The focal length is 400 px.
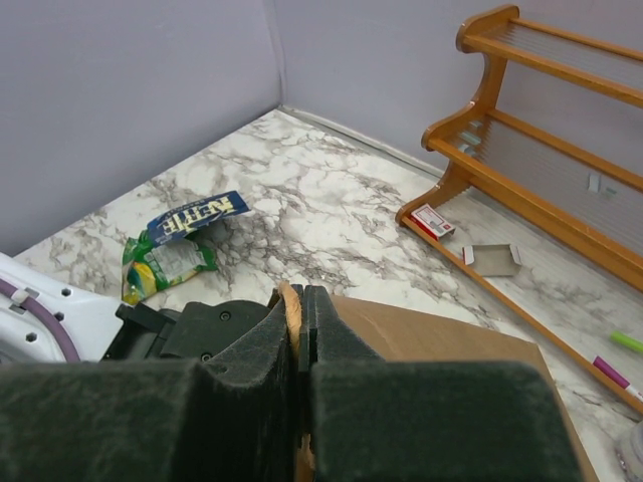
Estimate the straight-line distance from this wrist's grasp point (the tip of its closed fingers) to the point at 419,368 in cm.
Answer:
11.6

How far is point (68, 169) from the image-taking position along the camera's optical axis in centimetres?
74.0

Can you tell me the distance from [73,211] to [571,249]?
0.907m

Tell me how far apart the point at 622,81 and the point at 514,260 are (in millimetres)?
261

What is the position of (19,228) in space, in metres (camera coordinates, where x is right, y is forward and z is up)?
(-0.567, 0.729, 0.027)

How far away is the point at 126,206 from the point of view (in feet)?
2.550

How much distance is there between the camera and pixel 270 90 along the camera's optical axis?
3.230 feet

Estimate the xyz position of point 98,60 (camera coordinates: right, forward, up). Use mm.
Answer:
(-396, 690, 322)

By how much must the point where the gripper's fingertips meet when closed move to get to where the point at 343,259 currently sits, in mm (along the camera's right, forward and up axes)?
(39, 492, -9)

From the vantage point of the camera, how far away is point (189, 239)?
0.653 m

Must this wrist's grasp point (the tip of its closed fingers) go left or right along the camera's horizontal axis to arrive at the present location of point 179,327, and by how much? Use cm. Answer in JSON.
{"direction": "left", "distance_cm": 7.5}

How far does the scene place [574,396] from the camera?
469mm

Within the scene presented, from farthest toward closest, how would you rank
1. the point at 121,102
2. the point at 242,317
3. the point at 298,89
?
the point at 298,89 → the point at 121,102 → the point at 242,317

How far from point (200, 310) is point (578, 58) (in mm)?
510

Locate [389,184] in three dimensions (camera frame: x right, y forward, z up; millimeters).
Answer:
(127, 760, 113)

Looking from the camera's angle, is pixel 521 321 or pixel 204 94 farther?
pixel 204 94

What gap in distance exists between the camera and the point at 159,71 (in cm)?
77.3

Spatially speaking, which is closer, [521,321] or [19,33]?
[521,321]

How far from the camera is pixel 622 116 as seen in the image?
50.4 cm

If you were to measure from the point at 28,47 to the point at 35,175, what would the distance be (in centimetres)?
21.4

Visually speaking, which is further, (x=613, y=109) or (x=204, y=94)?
(x=204, y=94)

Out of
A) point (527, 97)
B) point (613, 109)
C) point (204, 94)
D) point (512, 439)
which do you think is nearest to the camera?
point (512, 439)

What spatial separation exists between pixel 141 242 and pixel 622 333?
70.4 cm

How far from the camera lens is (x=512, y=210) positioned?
0.672 metres

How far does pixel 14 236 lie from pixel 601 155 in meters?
0.987

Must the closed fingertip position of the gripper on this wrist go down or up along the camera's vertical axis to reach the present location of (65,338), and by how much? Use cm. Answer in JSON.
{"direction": "down", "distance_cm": 4.2}

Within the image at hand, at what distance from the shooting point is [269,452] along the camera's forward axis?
61 millimetres
